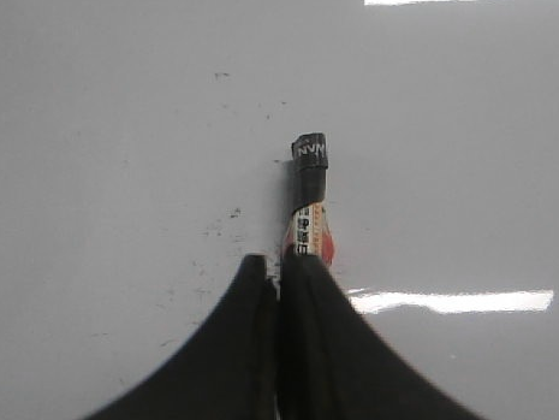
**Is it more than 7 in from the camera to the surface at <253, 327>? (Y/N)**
N

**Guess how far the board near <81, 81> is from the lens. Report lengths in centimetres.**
about 38.0 cm

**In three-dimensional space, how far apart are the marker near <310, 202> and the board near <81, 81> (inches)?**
about 6.9 in

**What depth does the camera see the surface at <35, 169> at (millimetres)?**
about 369 mm

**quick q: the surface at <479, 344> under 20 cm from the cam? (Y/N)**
N

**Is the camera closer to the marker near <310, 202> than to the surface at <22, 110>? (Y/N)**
Y

